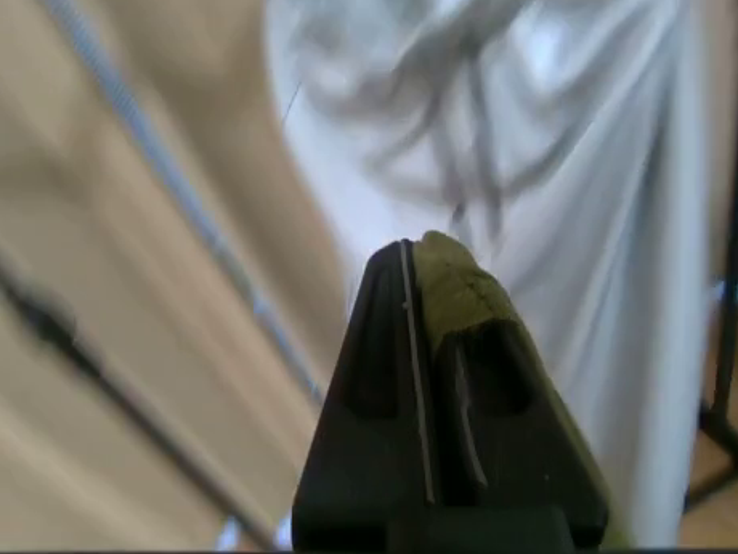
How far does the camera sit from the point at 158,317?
708 mm

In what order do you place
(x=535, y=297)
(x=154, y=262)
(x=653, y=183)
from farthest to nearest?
(x=154, y=262)
(x=535, y=297)
(x=653, y=183)

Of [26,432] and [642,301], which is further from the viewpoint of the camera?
[26,432]

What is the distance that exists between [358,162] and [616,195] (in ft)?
0.889

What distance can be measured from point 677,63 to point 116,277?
2.068 feet

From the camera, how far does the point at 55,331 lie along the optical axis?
434 millimetres

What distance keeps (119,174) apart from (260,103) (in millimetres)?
192

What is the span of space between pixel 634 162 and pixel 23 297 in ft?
1.489

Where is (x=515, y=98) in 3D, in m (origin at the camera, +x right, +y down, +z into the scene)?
(0.092, -0.112, 0.327)

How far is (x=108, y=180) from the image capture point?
591mm

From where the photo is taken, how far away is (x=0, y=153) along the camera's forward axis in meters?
0.542

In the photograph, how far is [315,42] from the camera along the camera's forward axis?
1.475ft

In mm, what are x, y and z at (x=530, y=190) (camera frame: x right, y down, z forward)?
(113, -61, 367)

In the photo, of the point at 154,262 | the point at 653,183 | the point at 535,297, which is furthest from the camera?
the point at 154,262

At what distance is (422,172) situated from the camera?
48.1 centimetres

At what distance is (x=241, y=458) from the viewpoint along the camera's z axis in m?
0.907

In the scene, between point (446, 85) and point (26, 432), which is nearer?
point (446, 85)

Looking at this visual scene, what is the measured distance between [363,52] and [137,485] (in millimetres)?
806

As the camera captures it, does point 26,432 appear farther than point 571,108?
Yes

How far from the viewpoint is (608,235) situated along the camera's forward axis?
1.153 feet

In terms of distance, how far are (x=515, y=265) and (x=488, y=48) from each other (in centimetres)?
17.5

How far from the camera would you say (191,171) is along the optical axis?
24.83 inches

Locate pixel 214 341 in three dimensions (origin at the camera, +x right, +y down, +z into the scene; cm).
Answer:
(-22.8, 9.4, 77.0)
